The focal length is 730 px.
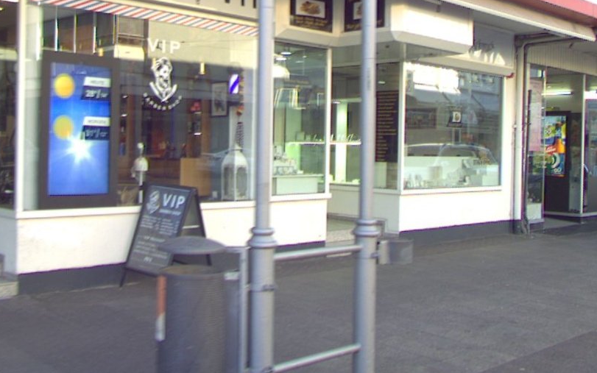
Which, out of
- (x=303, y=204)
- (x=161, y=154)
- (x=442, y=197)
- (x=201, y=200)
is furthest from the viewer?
(x=442, y=197)

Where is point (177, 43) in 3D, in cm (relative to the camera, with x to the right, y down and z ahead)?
(-161, -183, 950)

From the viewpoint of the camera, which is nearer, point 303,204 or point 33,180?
point 33,180

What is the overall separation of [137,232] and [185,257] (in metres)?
0.60

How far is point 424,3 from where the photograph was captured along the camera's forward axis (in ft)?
29.8

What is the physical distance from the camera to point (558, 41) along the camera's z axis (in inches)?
566

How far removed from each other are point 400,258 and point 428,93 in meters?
5.46

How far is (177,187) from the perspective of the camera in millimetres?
8849

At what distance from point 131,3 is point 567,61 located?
10.2 meters

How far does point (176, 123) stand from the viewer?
9.57 m

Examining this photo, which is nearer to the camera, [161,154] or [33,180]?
[33,180]

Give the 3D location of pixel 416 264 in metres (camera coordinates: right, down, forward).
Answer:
(1.39, 0.90, 9.23)

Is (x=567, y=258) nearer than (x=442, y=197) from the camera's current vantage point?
Yes

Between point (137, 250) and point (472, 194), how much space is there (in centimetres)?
674

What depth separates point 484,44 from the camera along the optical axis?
11.9 meters

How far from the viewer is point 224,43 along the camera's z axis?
8.89 meters

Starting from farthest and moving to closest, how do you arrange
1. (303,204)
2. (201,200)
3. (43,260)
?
(303,204) > (201,200) > (43,260)

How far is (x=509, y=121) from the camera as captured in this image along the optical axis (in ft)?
43.1

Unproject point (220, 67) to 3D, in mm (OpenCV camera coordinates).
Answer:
(-975, -1418, 8931)

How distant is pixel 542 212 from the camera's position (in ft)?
46.6

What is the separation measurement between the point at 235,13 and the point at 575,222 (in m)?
9.59

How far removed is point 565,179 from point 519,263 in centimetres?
657

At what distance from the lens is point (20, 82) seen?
244 inches
